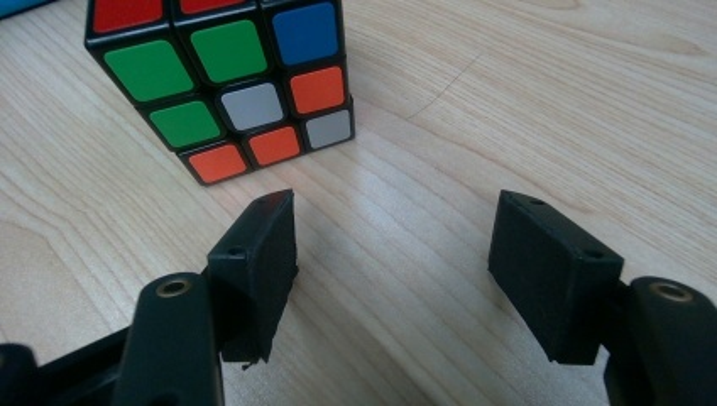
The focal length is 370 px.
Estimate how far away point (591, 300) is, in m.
0.066
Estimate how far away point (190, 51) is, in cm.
8.2
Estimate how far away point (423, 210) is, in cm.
11.6
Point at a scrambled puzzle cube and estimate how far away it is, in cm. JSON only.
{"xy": [225, 68], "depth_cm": 8.9}
